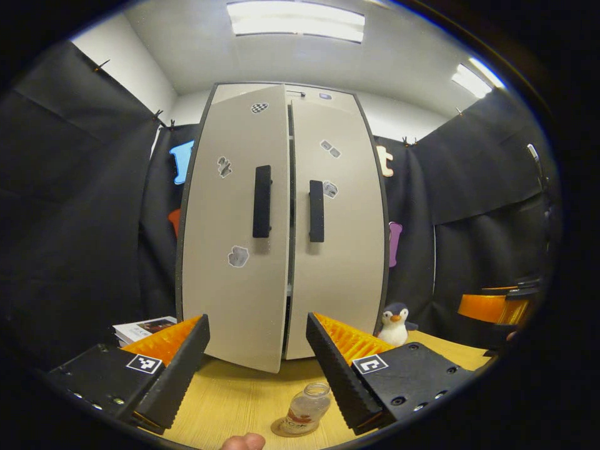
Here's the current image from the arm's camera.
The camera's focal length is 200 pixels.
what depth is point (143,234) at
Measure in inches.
22.5 in.
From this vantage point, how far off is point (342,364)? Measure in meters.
0.075 m.
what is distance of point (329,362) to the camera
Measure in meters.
0.090 m.
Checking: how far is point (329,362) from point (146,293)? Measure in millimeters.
794 mm.
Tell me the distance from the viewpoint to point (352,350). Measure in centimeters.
8.9 cm.
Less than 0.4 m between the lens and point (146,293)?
No.
